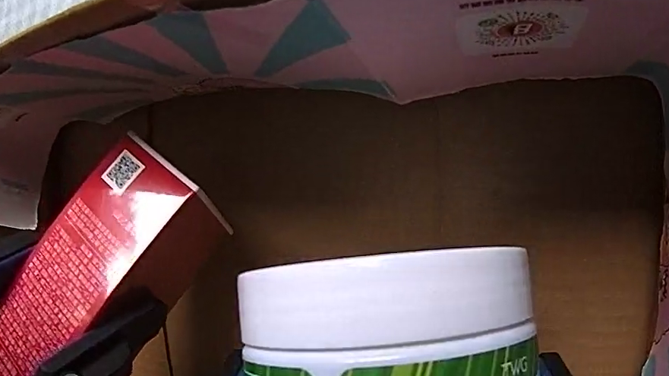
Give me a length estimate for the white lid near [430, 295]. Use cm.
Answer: 6.0
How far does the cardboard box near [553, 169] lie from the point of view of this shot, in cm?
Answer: 16.0
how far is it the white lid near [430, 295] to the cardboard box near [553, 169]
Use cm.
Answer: 10.2
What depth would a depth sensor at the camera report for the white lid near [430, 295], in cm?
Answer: 7.9
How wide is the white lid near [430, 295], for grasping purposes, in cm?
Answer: 1.6
